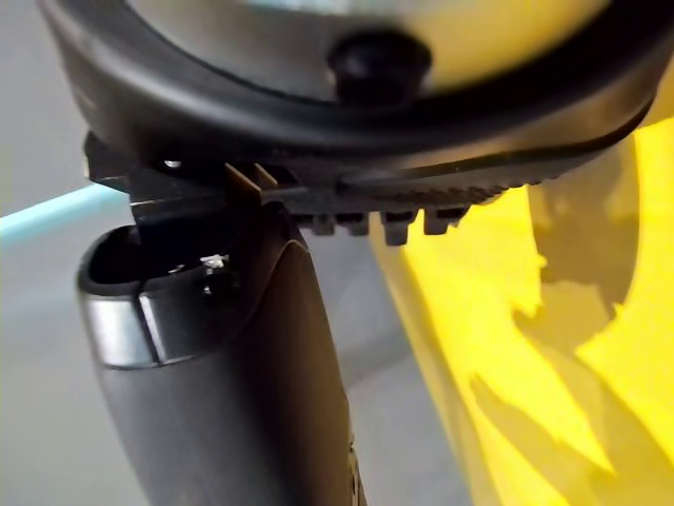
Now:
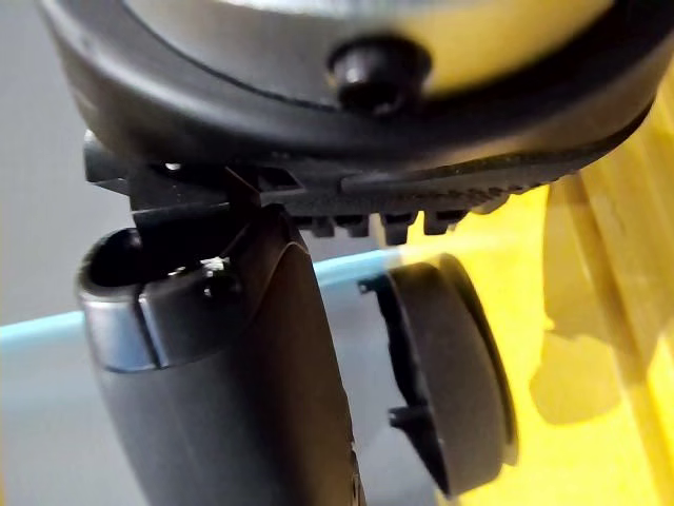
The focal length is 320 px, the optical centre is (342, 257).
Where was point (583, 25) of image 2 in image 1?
on the gripper
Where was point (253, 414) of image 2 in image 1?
on the gripper
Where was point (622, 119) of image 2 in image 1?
on the gripper
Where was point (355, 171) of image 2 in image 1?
on the gripper
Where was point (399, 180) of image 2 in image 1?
on the gripper
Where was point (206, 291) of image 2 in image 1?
on the gripper
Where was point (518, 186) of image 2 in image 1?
on the gripper
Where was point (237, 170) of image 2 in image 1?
on the gripper
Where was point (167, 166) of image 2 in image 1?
on the gripper
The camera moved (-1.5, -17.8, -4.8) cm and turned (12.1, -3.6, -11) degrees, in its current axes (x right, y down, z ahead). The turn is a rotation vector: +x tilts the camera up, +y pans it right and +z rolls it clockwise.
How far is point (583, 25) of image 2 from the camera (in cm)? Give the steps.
Match in image 1: it moves with the camera, so can't triangulate
Estimated depth ≈ 4.6 cm
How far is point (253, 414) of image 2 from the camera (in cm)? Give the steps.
Match in image 1: it moves with the camera, so can't triangulate
Estimated depth ≈ 6.1 cm
